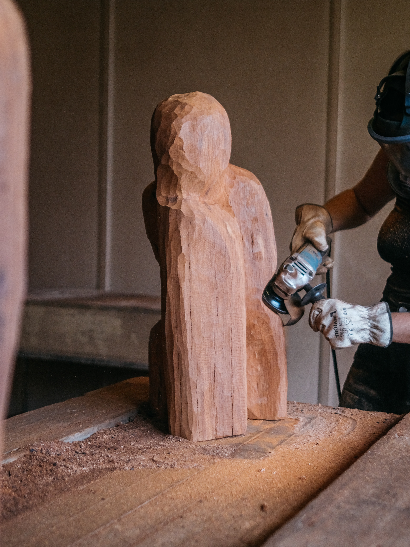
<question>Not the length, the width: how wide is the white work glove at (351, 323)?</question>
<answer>Just about 0.1m.</answer>
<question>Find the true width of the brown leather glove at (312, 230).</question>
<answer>0.1m wide.</answer>
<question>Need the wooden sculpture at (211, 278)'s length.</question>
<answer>Around 0.8m long.</answer>
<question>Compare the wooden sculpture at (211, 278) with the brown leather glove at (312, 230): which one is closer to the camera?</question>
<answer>The wooden sculpture sits closer.</answer>
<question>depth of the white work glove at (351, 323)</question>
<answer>I'd estimate 1.9m.</answer>
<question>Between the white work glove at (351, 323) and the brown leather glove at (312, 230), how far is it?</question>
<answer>It's about 0.3m.</answer>
